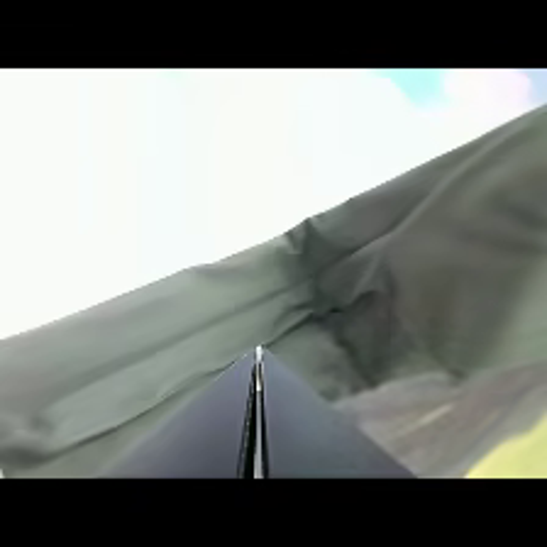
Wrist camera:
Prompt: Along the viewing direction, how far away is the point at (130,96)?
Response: Roughly 0.567 meters

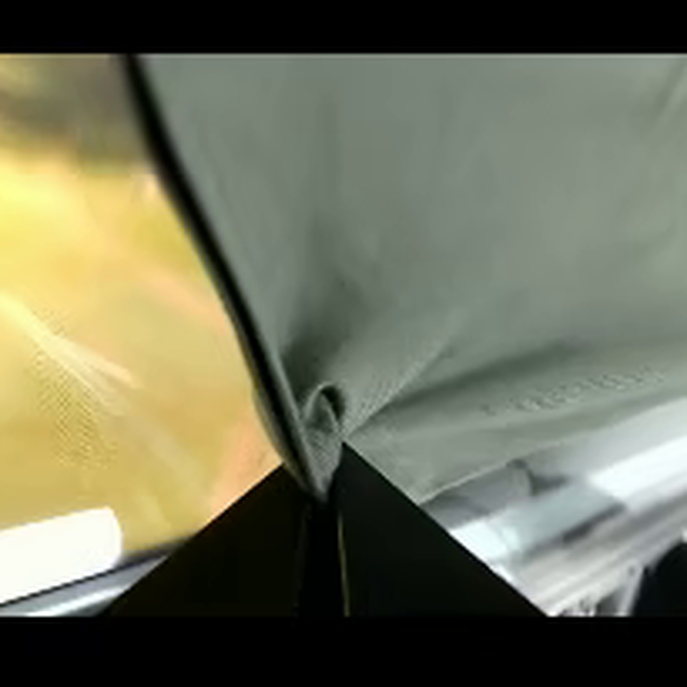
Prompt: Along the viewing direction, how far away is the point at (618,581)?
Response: Roughly 0.652 meters

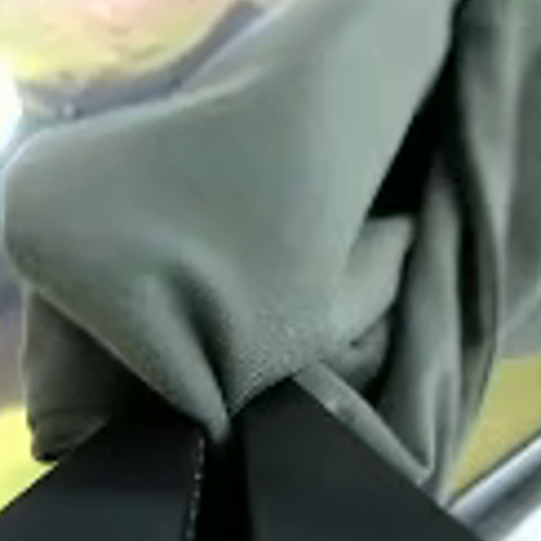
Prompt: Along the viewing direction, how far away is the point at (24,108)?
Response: Roughly 0.454 meters

